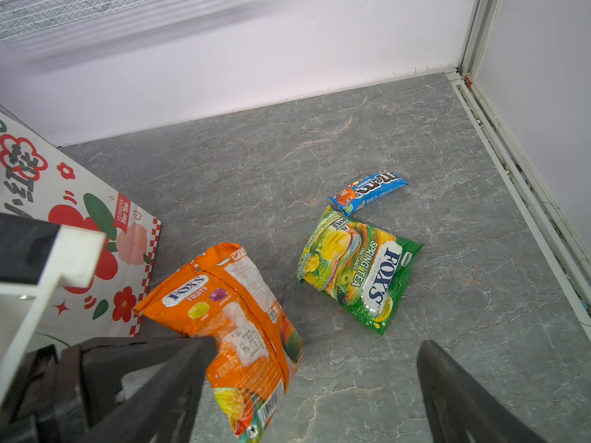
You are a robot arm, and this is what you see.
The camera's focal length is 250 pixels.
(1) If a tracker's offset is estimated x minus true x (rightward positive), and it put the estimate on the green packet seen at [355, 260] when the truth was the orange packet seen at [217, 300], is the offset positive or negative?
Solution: Positive.
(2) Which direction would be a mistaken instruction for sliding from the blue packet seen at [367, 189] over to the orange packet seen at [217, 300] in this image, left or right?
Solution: Right.
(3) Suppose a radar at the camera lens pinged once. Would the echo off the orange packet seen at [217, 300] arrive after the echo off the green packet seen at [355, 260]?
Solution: No.
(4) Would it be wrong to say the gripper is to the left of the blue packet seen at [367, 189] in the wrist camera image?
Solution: No.
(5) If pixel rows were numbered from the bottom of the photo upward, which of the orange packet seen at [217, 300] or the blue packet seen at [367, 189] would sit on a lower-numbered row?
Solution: The orange packet.
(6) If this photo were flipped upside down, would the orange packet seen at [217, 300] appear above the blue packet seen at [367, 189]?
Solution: Yes.
